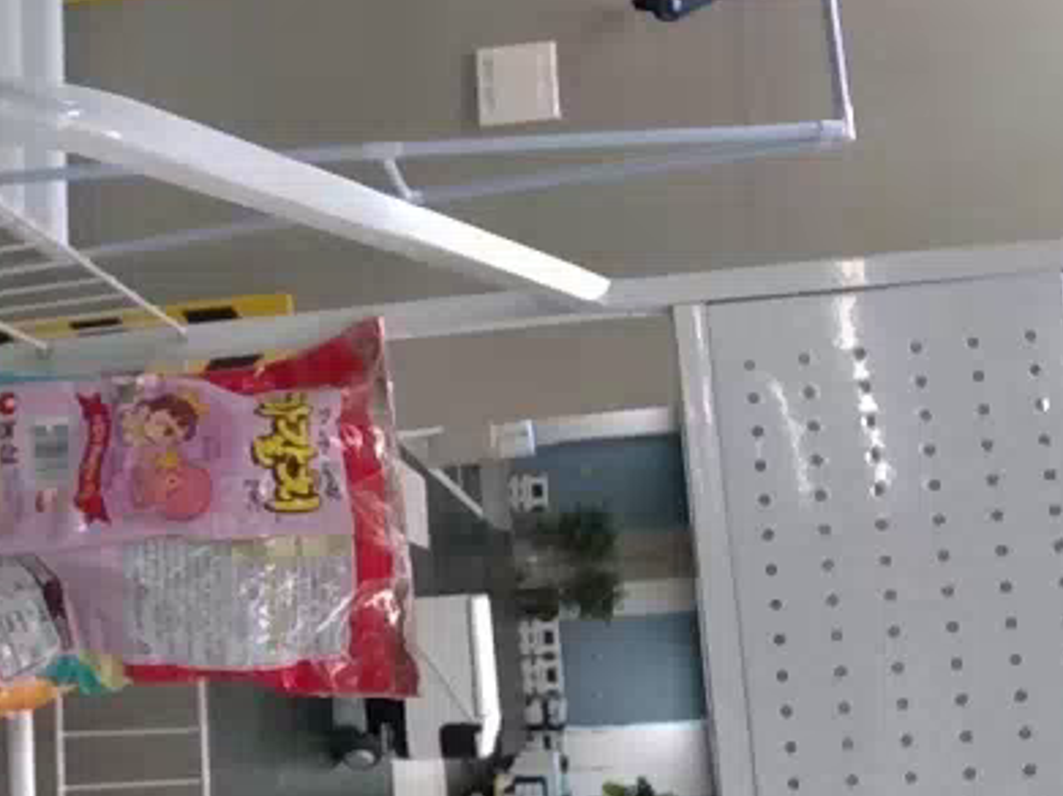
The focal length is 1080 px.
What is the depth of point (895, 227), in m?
1.451
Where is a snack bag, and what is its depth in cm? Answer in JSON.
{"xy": [173, 524], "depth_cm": 45.7}
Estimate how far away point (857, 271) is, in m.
0.495
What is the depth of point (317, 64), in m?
1.625
